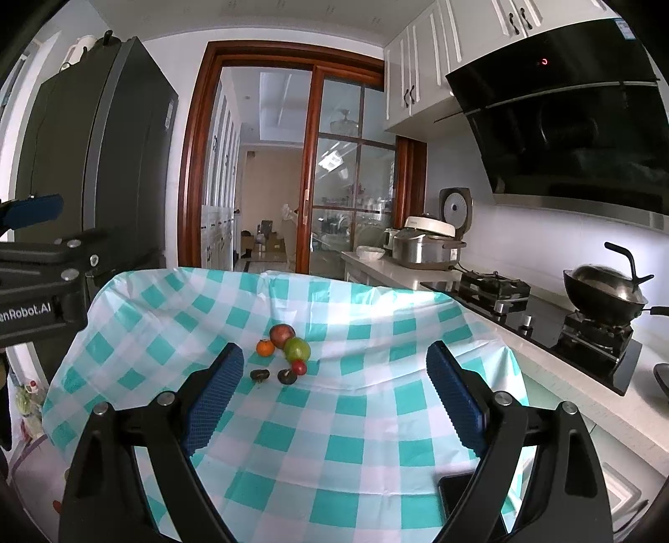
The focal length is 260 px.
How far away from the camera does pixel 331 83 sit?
1.446 metres

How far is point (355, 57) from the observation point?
130.6 centimetres

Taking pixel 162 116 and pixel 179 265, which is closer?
pixel 162 116

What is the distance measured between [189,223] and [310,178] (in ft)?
2.643

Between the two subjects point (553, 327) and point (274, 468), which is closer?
point (274, 468)

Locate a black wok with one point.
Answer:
(602,288)

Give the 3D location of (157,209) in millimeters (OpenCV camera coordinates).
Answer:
(-968, -369, 1120)

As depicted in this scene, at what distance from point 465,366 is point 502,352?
71mm

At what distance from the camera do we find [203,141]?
1307mm

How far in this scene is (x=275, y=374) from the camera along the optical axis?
0.526 metres

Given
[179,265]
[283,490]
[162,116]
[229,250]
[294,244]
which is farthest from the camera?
[229,250]

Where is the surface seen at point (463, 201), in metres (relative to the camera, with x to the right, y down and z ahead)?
(0.664, -0.392, 1.184)

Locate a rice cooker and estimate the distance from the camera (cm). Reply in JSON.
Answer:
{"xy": [426, 248], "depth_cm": 116.8}

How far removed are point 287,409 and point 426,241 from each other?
983 millimetres

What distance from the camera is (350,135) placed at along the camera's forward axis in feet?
5.197

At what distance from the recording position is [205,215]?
178.7 centimetres

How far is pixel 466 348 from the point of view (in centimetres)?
40.0

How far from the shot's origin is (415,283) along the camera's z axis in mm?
923

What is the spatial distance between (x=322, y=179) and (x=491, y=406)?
5.631 ft
